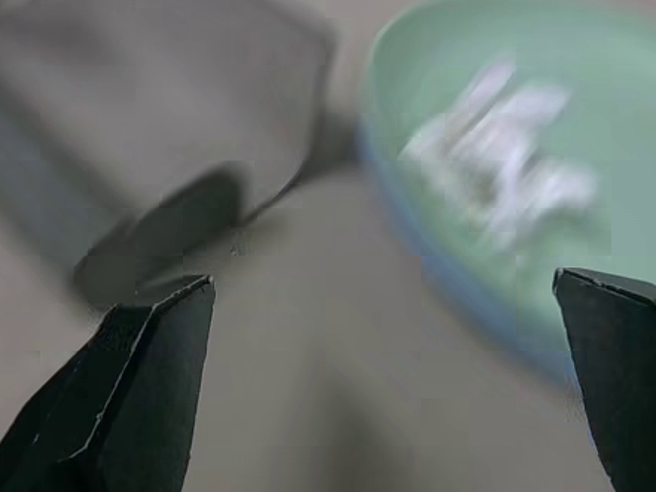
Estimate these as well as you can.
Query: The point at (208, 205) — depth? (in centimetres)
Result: 16.6 cm
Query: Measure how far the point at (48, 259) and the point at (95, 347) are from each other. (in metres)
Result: 0.089 m
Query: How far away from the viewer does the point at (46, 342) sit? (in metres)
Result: 0.148 m
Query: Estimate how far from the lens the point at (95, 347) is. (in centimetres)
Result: 7.2 cm
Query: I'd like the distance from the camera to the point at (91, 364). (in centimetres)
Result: 7.0 cm
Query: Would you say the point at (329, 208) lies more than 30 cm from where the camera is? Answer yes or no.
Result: no
